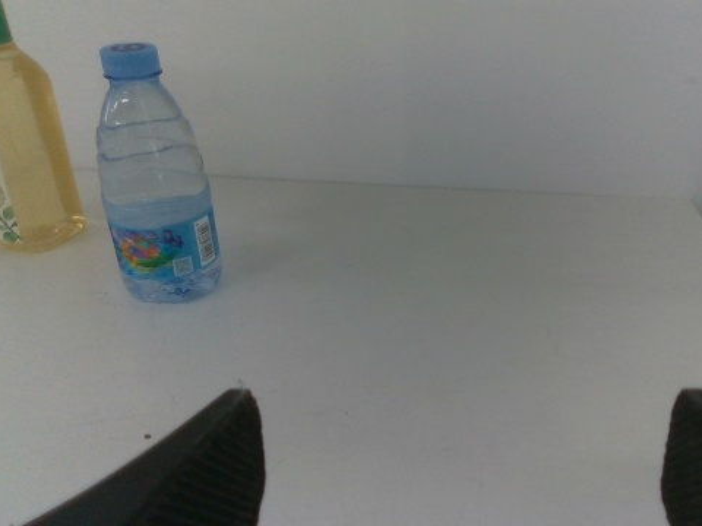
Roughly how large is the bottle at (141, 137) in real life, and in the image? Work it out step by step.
True size ≈ 16.3 cm
Endpoints: (118, 45), (183, 301)
Apparent size = √((183 − 118)² + (301 − 45)²) = 264 px
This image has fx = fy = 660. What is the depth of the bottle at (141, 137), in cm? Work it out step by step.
Distance from the camera = focal length × true size ÷ apparent size = 660 × 16.3 ÷ 264 = 40.8 cm
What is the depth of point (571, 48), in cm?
56.4
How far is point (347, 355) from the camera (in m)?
0.402
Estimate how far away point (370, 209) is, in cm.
59.0
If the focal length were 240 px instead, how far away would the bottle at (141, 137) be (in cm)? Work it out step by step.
Distance from the camera = focal length × true size ÷ apparent size = 240 × 16.3 ÷ 264 = 14.8 cm
